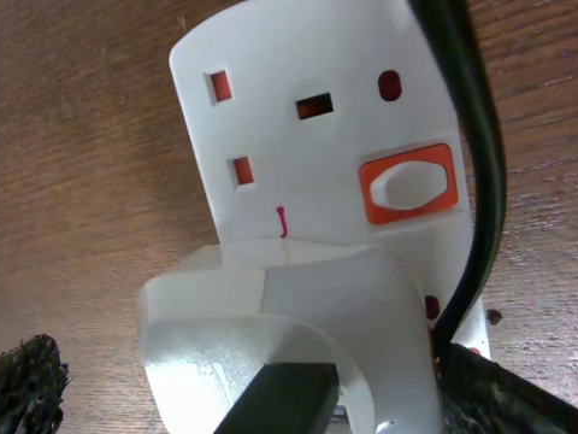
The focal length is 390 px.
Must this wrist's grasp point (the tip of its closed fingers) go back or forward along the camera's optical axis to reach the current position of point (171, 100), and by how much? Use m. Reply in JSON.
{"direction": "forward", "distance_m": 0.037}

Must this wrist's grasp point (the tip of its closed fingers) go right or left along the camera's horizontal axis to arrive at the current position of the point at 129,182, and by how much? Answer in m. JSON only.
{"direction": "left", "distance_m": 0.052}

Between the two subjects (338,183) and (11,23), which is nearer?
(338,183)

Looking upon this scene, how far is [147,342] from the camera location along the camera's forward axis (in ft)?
0.289

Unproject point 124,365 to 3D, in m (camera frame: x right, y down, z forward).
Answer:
(-0.075, 0.068, 0.172)

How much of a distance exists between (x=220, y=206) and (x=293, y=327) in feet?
0.152

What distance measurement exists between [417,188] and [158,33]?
0.316 ft

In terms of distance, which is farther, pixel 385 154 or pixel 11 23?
pixel 11 23

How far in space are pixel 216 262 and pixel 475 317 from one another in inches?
2.66

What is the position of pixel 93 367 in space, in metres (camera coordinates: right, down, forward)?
(-0.093, 0.072, 0.178)

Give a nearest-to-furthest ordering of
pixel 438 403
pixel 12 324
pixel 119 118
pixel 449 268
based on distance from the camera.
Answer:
pixel 438 403 → pixel 449 268 → pixel 119 118 → pixel 12 324

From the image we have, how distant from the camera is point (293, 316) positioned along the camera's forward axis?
0.243ft

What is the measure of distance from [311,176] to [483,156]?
46 mm

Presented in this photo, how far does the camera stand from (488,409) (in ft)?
0.258

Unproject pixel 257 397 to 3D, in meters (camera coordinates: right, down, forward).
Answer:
(-0.005, 0.030, 0.066)

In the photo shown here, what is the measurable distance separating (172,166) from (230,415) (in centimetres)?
9.6

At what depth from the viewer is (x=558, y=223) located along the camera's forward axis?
0.113 m

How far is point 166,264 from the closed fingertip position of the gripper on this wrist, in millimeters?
70

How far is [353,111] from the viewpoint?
0.093 m

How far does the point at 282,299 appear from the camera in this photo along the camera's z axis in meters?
0.076

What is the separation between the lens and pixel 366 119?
0.093m

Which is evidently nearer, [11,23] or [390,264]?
[390,264]

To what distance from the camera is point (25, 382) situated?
75 millimetres

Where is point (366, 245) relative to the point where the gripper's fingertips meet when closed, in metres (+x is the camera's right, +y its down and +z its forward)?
(0.029, -0.028, 0.005)

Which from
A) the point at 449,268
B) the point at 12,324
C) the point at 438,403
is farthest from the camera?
the point at 12,324

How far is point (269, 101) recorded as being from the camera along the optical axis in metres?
0.097

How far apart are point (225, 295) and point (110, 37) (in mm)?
106
